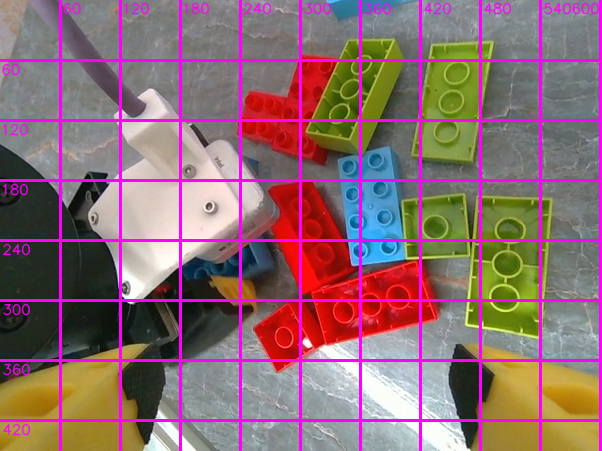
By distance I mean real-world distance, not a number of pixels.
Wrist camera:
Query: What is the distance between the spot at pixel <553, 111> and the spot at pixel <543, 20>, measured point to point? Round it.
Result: about 2 inches
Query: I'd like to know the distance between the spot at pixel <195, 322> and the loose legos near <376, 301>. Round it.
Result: about 4 inches
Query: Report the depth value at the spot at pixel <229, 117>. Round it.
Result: about 11 inches
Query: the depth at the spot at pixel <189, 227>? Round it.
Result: about 6 inches
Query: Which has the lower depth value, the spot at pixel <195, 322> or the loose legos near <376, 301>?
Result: the spot at pixel <195, 322>
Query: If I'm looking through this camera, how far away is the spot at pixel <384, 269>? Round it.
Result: about 8 inches
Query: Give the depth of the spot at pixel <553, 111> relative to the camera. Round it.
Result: about 7 inches
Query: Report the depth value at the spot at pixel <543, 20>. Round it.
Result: about 8 inches
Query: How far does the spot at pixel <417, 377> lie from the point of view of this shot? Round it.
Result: about 8 inches
